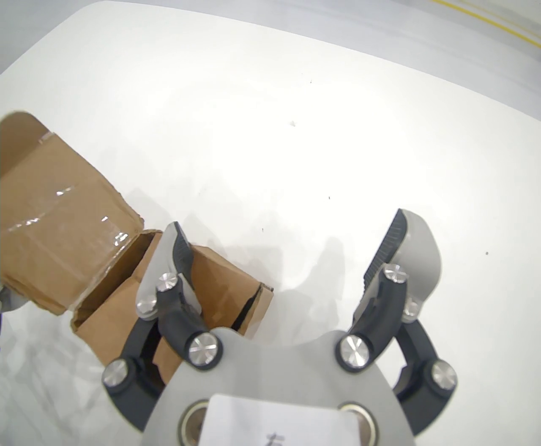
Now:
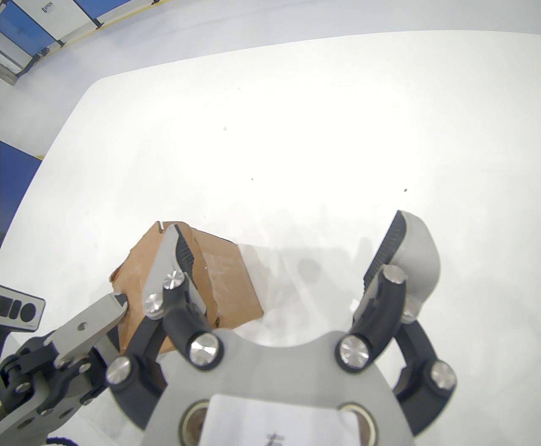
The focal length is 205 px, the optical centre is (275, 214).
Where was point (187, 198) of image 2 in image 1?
[240, 193]
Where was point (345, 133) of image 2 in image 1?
[441, 173]
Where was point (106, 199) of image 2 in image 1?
[98, 157]
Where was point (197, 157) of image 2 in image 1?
[257, 142]
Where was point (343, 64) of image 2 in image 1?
[433, 97]
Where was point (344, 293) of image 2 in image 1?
[443, 353]
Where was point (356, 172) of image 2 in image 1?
[454, 219]
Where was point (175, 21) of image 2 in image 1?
out of view
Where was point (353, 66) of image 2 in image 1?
[443, 104]
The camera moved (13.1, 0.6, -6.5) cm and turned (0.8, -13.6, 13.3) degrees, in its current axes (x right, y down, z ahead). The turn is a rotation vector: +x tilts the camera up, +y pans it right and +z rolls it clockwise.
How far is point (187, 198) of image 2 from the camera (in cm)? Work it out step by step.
Match in image 1: (240, 193)
Lens distortion: small
With the camera's turn undone = (240, 193) rotated by (-0.8, 13.6, -13.3) degrees = (285, 199)
Shift in x = 285 - 187 = 98 px
Pixels from centre = 285 - 275 = 10 px
Depth = (focal length * move right - pixels from centre * move ahead) / shift = (205 * 13.1 - 10 * (-6.5)) / 98 = (2685.5 - (-65)) / 98 = 2750.5 / 98 = 28.1 cm
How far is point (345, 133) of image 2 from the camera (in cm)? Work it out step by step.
Match in image 1: (441, 173)
Lens distortion: small
With the camera's turn undone = (441, 173) rotated by (-0.8, 13.6, -13.3) degrees = (522, 112)
Shift in x = 522 - 345 = 177 px
Pixels from centre = 522 - 275 = 247 px
Depth = (focal length * move right - pixels from centre * move ahead) / shift = (205 * 13.1 - 247 * (-6.5)) / 177 = (2685.5 - (-1605.5)) / 177 = 4291 / 177 = 24.2 cm
